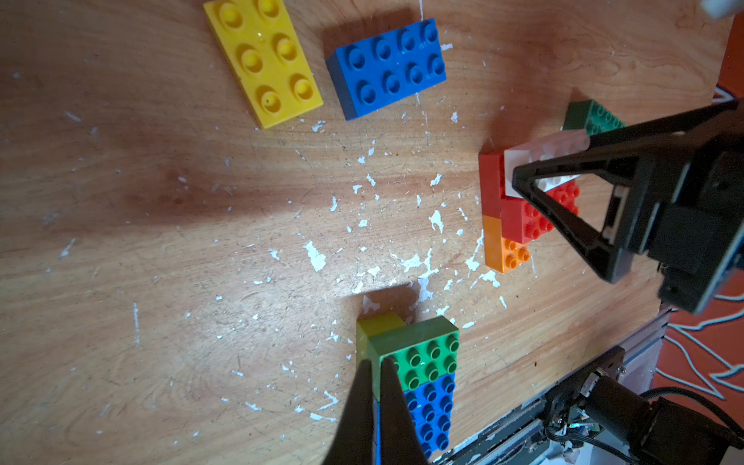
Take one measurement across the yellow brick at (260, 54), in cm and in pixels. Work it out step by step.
Physical size ~ 3.1 cm
Edges: (232, 67), (298, 39)
Size in pixels = sqrt((298 - 232)**2 + (67 - 39)**2) = 72 px
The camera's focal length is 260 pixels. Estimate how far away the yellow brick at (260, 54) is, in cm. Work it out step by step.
Distance = focal length * physical size / size in pixels = 260 * 3.1 / 72 = 11.2 cm
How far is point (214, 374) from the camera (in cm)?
15.3
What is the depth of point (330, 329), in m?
0.182
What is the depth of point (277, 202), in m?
0.149
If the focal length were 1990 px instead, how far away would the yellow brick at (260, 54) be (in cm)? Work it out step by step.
Distance = focal length * physical size / size in pixels = 1990 * 3.1 / 72 = 85.7 cm
